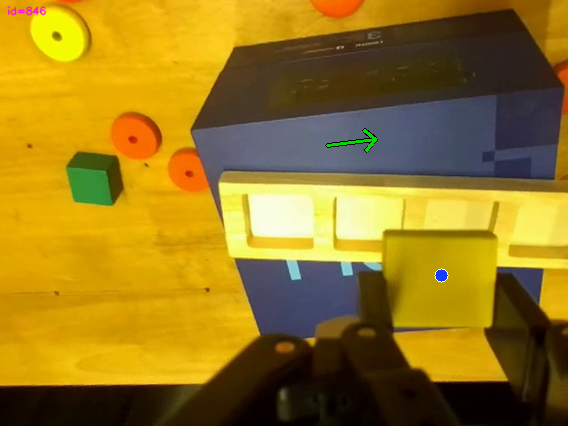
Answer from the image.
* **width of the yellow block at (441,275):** 33 mm.
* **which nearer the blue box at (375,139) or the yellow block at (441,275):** The yellow block.
